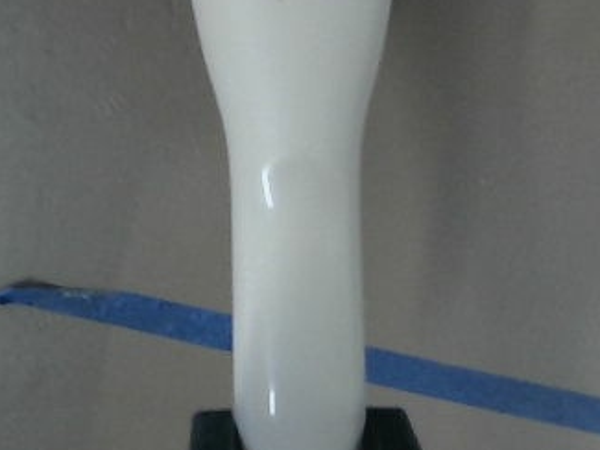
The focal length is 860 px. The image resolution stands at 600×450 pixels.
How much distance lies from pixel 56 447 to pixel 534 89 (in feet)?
0.506

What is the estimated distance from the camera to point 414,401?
0.230 m

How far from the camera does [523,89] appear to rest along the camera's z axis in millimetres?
208

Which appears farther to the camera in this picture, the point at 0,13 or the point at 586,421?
the point at 586,421

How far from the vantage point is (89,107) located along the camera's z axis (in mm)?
207

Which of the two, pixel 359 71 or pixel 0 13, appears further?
pixel 0 13

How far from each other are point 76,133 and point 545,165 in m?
0.115

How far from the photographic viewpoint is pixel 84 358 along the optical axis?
0.224 m

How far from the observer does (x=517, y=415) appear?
0.231 metres

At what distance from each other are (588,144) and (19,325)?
150mm

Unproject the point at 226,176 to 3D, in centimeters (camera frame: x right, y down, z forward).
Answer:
(-1.8, -1.2, 21.2)

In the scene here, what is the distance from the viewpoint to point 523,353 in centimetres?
22.7

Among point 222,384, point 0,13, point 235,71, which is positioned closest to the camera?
point 235,71

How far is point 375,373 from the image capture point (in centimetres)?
22.7

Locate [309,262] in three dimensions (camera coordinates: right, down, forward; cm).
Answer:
(0.1, 0.6, 14.7)

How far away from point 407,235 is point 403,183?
0.044ft

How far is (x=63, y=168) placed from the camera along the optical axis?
210 mm

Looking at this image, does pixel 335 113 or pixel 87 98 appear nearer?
pixel 335 113

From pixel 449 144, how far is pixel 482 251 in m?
0.029

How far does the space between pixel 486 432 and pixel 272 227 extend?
0.374 feet

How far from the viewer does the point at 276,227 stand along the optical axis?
0.481ft

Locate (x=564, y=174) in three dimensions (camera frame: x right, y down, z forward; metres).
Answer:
(0.064, -0.013, 0.214)

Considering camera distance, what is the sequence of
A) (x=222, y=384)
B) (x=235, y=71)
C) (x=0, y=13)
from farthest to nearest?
1. (x=222, y=384)
2. (x=0, y=13)
3. (x=235, y=71)
